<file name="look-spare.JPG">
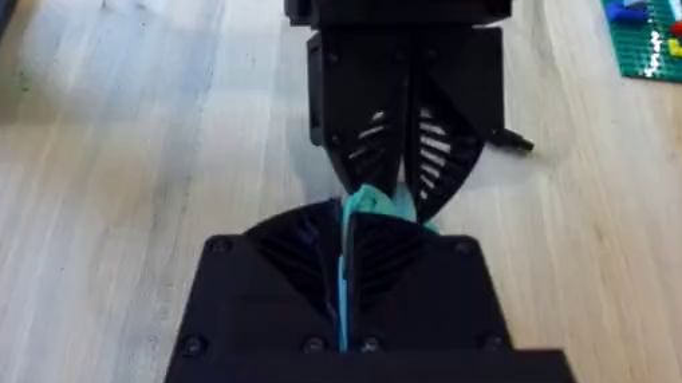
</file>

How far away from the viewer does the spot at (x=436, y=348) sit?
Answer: approximately 11.4 cm
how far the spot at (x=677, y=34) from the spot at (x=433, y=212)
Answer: approximately 34.8 cm
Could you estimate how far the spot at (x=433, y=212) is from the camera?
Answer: approximately 24.3 cm
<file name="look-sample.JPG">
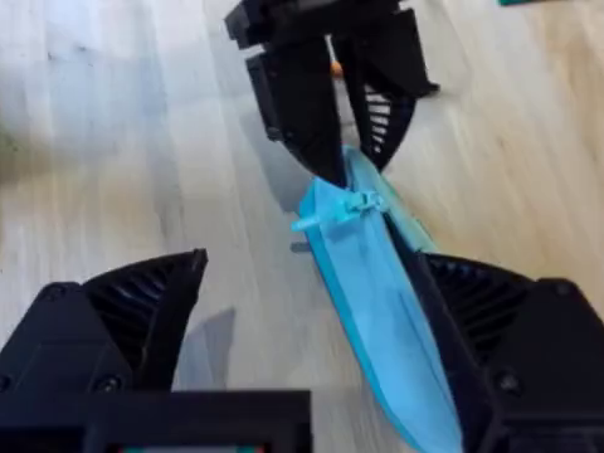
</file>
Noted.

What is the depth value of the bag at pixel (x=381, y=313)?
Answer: approximately 31.7 cm
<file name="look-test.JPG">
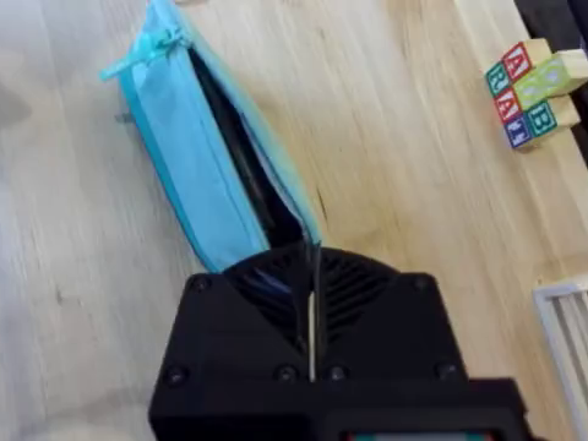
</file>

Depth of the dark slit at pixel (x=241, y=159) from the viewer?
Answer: approximately 28.6 cm
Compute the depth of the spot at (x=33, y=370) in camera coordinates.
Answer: approximately 30.3 cm
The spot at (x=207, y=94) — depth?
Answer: approximately 28.8 cm
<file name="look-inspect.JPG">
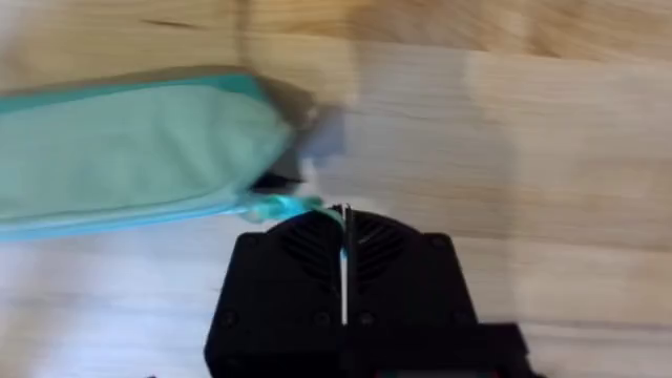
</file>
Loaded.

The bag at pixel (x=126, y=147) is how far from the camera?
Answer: approximately 19.9 cm
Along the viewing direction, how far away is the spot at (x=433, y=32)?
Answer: approximately 22.7 cm
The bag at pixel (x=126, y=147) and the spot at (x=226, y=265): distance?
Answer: approximately 14.6 cm
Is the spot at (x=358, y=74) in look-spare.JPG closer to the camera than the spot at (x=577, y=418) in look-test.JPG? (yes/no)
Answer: yes
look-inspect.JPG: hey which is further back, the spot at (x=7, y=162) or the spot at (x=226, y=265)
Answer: the spot at (x=226, y=265)
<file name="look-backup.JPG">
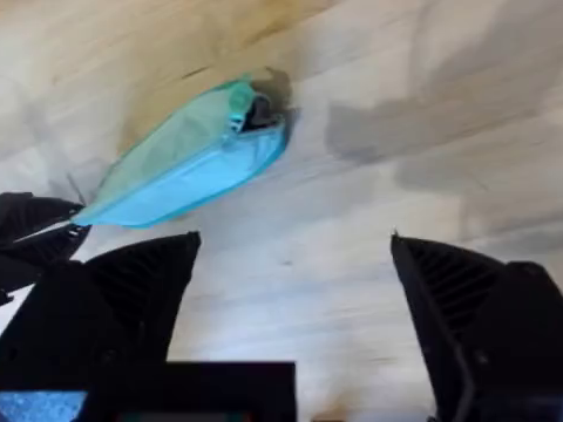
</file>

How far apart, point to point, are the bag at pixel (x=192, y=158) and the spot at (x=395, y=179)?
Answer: approximately 17.7 cm
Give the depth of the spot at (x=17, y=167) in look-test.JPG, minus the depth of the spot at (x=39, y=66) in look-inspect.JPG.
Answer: 8.8 cm
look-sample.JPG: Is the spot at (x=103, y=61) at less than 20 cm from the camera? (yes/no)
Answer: no
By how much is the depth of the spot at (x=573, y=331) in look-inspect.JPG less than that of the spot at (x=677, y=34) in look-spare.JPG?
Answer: 9.0 cm
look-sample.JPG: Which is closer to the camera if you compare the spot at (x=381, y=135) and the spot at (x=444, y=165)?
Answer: the spot at (x=381, y=135)
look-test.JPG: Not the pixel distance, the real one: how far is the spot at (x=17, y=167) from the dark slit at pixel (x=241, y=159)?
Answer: approximately 17.4 cm
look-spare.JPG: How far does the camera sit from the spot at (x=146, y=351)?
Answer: approximately 27.9 cm
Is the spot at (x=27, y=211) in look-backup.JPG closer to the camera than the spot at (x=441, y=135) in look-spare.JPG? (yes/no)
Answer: no
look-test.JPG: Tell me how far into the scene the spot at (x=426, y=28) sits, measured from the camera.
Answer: approximately 47.2 cm
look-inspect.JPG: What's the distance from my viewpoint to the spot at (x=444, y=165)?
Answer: approximately 26.8 cm
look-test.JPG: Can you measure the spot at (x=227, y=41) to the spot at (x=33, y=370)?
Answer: approximately 30.2 cm
